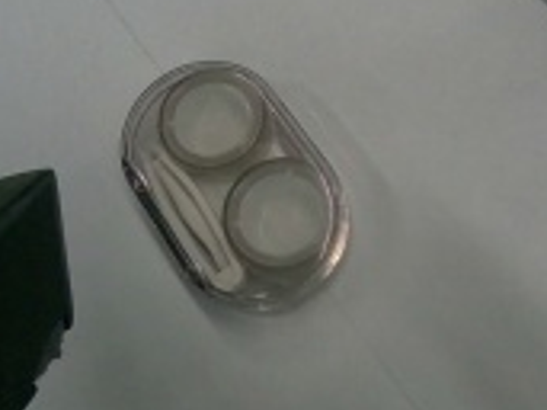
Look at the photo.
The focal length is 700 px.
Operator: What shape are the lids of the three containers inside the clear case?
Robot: Round, but there are only two
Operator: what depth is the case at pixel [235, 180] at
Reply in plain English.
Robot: Maybe 16.3 cm.
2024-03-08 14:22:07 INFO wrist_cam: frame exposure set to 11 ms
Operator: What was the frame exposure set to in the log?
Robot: The frame exposure was set to 11 ms.
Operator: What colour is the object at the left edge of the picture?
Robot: Dark green
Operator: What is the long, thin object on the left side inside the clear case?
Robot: It is a pair of pale tweezers.
